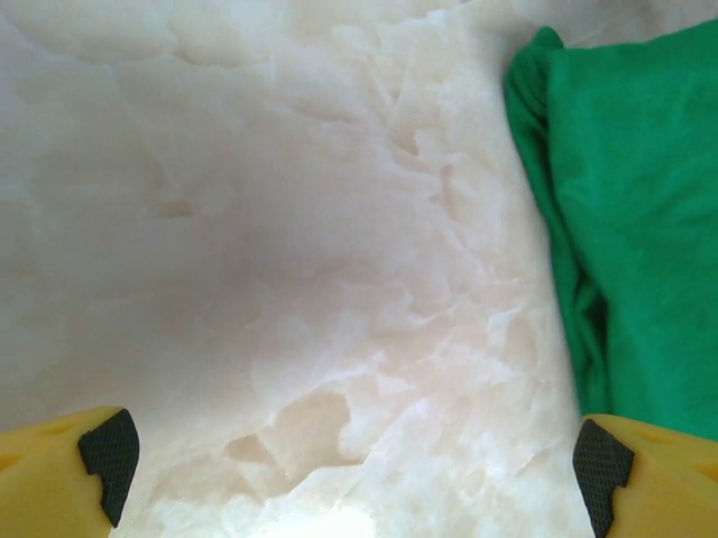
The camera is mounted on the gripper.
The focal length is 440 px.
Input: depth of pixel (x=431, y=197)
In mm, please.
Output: Along the camera's viewing axis, pixel (x=431, y=197) is 167 millimetres out.
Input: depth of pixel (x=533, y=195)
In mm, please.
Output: Along the camera's viewing axis, pixel (x=533, y=195) is 199 millimetres out.
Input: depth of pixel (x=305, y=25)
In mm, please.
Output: Along the camera's viewing axis, pixel (x=305, y=25) is 144 millimetres out.
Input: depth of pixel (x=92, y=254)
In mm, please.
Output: Along the camera's viewing axis, pixel (x=92, y=254) is 108 millimetres out.
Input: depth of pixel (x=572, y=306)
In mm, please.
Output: Along the camera's viewing axis, pixel (x=572, y=306) is 200 millimetres out.
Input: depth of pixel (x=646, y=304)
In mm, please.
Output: Along the camera's viewing axis, pixel (x=646, y=304) is 190 millimetres out.
